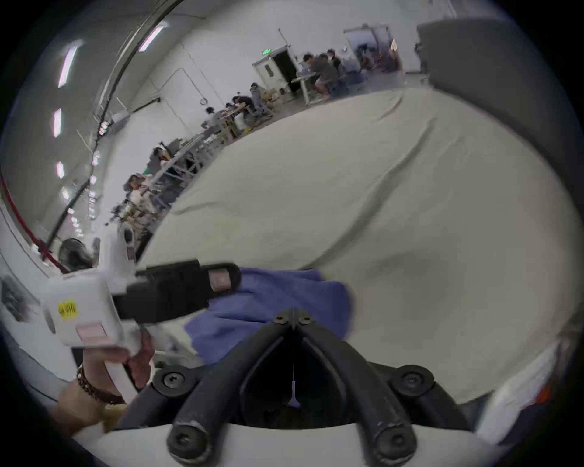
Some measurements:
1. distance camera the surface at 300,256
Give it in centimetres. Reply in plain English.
The depth of the surface at 300,256 is 31.4 cm.
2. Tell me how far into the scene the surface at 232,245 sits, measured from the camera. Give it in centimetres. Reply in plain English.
The estimated depth of the surface at 232,245 from the camera is 43.2 cm.
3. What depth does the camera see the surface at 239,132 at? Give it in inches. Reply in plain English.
The surface at 239,132 has a depth from the camera of 173.5 in.
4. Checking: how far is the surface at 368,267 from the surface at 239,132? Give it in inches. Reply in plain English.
As the crow flies, the surface at 368,267 to the surface at 239,132 is 213.2 in.
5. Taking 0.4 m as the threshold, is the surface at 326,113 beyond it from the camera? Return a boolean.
true
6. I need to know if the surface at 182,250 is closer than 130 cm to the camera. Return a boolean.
true
